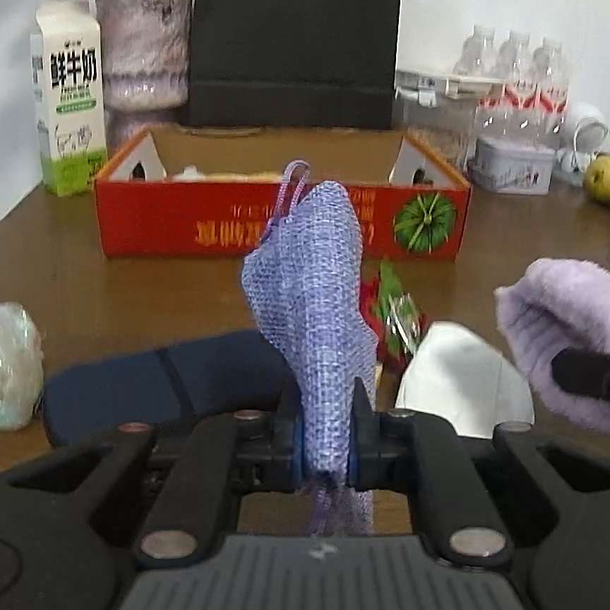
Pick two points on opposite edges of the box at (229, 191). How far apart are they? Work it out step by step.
Actual size ≈ 32.5 cm
Edge pixels: (94, 190), (469, 194)
Size in pixels = sqrt((469 - 94)^2 + (194 - 190)^2) = 375 px
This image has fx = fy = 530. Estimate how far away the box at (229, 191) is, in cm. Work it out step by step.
Depth = focal length * actual size / size in pixels = 530 * 32.5 / 375 = 45.9 cm
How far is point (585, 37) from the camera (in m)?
0.753
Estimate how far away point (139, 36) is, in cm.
55.8
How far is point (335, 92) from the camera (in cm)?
63.4
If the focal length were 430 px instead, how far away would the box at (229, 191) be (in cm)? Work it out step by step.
Depth = focal length * actual size / size in pixels = 430 * 32.5 / 375 = 37.3 cm
